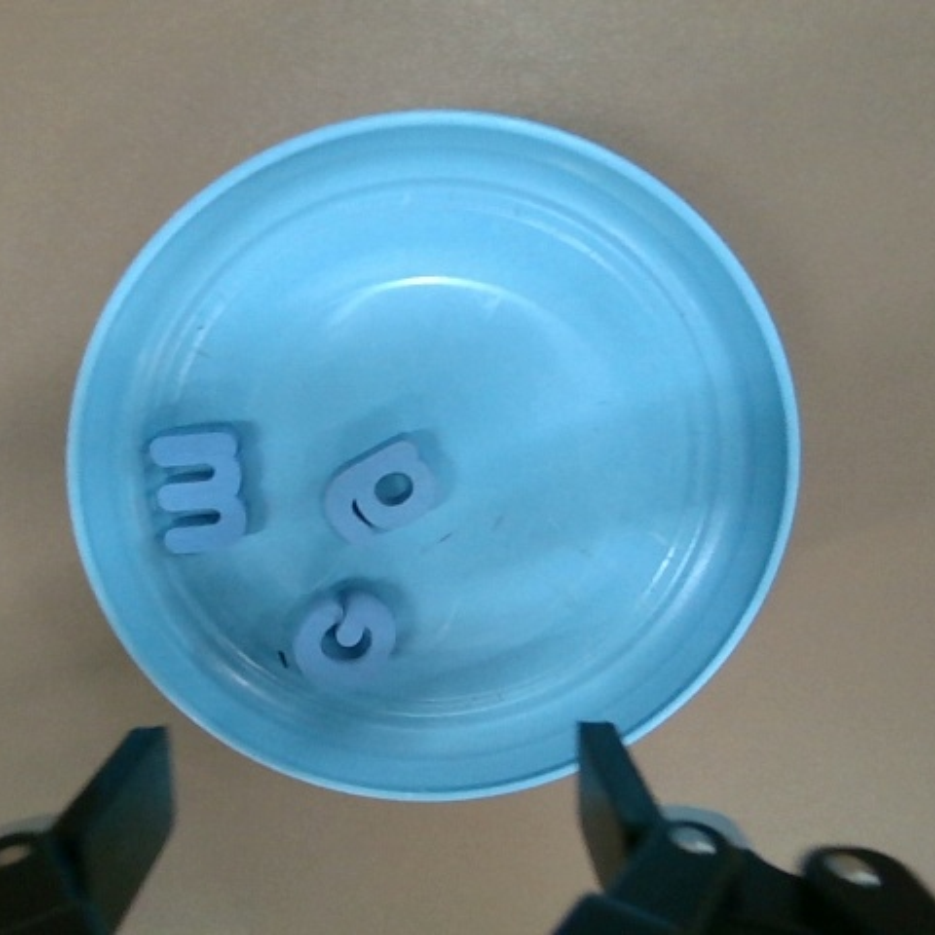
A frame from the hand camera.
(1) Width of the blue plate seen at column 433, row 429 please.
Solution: Roughly 19.3 cm.
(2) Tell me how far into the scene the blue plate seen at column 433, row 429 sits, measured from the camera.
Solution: Around 22.0 cm.
